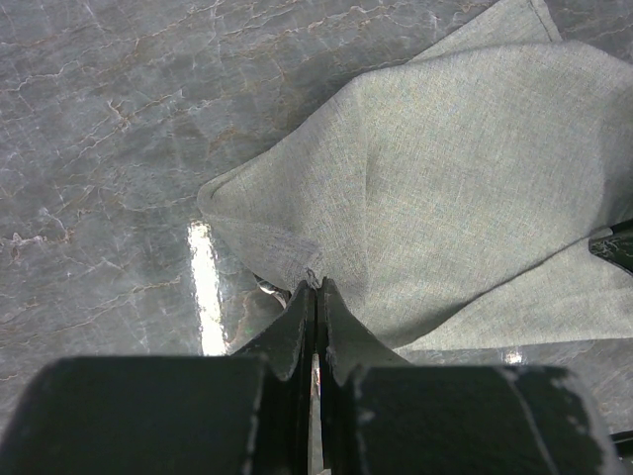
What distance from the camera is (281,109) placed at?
0.947ft

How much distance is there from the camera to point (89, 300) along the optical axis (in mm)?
275

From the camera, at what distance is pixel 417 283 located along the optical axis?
1.033 ft

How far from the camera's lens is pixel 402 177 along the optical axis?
0.305 m

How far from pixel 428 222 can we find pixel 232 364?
0.969ft

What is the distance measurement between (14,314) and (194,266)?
0.126 m

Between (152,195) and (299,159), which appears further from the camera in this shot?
(152,195)

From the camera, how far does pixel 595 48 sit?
0.322m

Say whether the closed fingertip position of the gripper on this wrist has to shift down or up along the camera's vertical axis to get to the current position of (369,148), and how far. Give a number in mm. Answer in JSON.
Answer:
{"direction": "up", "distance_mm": 87}

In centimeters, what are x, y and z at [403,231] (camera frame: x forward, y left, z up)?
(31.0, -6.5, 0.6)

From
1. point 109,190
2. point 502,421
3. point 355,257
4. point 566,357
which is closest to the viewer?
point 502,421

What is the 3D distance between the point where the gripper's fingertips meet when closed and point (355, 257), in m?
0.079

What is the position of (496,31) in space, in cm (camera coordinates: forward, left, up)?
(31.2, -14.2, 16.9)

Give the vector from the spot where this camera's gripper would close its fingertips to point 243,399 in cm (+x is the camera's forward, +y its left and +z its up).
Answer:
(-11.5, 0.5, 0.4)

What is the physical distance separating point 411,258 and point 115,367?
293 millimetres

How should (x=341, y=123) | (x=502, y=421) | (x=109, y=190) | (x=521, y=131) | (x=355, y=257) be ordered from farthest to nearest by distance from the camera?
(x=521, y=131) → (x=109, y=190) → (x=341, y=123) → (x=355, y=257) → (x=502, y=421)

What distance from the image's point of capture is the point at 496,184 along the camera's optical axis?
32.0cm

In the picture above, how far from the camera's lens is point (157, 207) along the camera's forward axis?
279mm

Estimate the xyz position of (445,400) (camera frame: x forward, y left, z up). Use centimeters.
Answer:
(3.2, -1.0, -1.3)

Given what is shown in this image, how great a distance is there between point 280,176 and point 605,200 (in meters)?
0.288

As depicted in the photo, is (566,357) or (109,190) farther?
(566,357)

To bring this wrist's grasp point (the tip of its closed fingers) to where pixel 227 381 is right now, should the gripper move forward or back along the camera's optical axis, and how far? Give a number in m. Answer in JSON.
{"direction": "back", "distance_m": 0.116}

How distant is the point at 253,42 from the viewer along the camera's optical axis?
28.2 cm

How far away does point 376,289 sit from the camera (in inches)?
12.18

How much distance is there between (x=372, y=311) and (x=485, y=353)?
0.356ft

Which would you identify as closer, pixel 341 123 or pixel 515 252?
pixel 341 123
